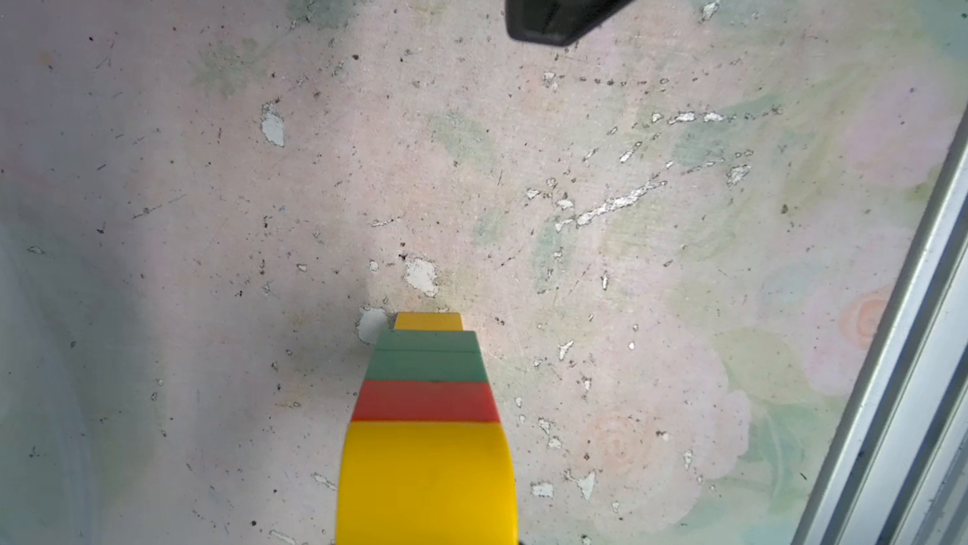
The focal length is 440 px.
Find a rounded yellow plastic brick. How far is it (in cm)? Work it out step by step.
Position in the image: (426, 511)
Opposite edges: (335, 543), (517, 543)
Apparent size = 517 − 335 = 182 px
True size ≈ 3.1 cm
Distance from the camera = focal length × true size ÷ apparent size = 440 × 3.1 ÷ 182 = 7.5 cm
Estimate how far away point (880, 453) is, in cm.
23.3
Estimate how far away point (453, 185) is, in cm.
19.6
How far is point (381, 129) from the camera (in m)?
0.19
